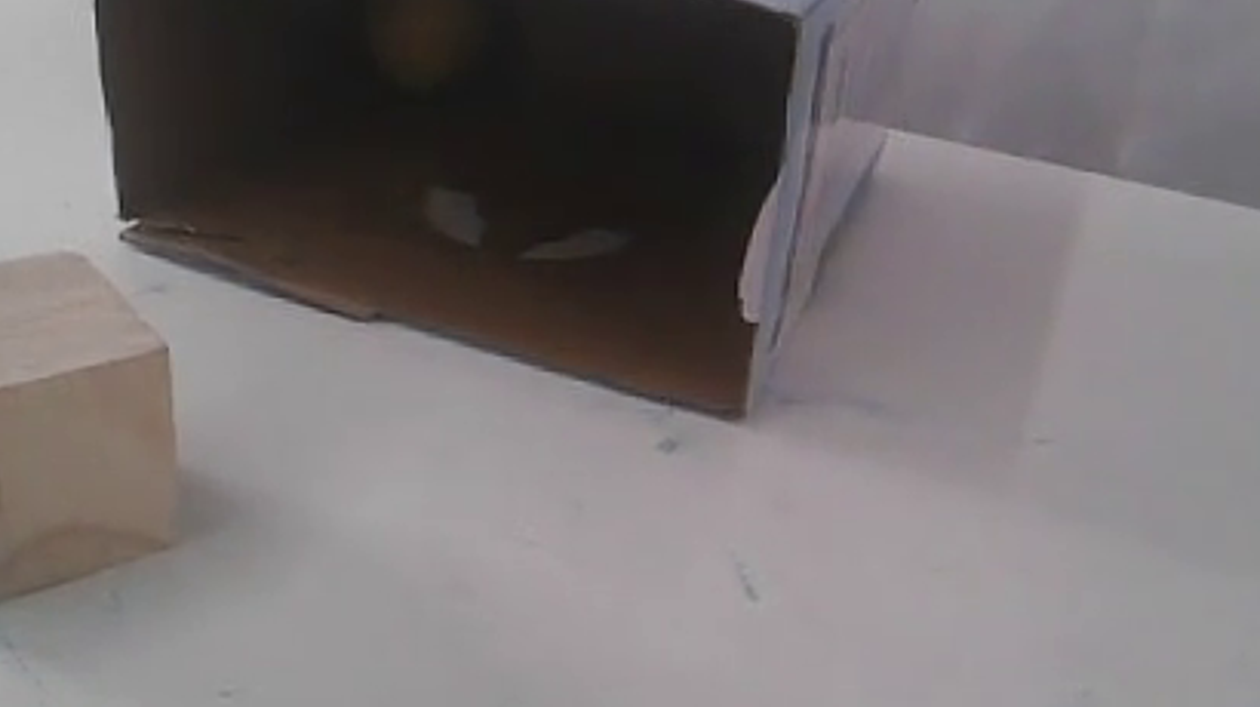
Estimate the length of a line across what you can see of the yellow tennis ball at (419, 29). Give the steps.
Real span: about 4.9 cm
Edge pixels: (370, 29), (484, 29)
Span in the image = 484 - 370 = 114 px
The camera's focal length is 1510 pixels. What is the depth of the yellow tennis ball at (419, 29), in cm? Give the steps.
Depth = focal length * real span / span in the image = 1510 * 4.9 / 114 = 64.9 cm
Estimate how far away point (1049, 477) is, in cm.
47.4
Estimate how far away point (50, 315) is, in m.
0.379
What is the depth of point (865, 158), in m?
0.607
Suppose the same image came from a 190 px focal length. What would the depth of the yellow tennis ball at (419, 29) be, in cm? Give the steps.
Depth = focal length * real span / span in the image = 190 * 4.9 / 114 = 8.2 cm
